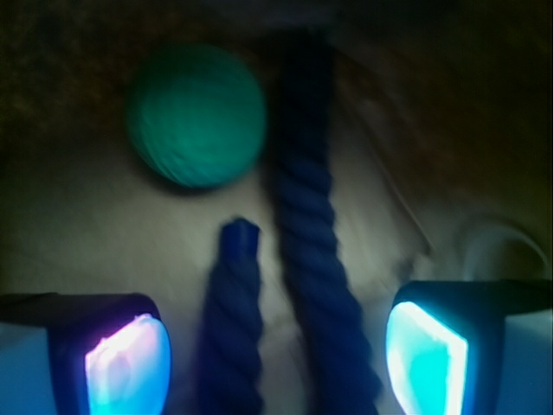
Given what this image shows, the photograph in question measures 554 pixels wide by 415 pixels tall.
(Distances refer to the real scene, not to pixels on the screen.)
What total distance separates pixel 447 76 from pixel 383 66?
0.029 meters

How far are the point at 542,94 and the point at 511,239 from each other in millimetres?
78

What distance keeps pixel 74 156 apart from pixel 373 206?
95 millimetres

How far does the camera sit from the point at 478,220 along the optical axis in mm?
99

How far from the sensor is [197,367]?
0.077 metres

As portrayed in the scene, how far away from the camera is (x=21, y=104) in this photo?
82 millimetres

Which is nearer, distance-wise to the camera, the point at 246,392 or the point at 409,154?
the point at 246,392

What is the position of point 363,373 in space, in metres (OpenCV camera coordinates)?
(0.028, 0.044, 0.076)

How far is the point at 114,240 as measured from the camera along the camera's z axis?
8.0 cm

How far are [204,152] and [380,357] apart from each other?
0.080 meters

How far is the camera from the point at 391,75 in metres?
0.104

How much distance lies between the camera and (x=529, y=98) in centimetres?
11.5

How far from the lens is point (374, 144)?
0.098m

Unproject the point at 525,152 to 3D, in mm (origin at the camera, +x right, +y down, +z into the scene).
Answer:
(110, -25, 109)

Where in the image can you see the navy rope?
(307, 216)

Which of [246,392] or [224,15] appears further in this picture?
[224,15]

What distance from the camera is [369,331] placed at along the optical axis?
87 millimetres
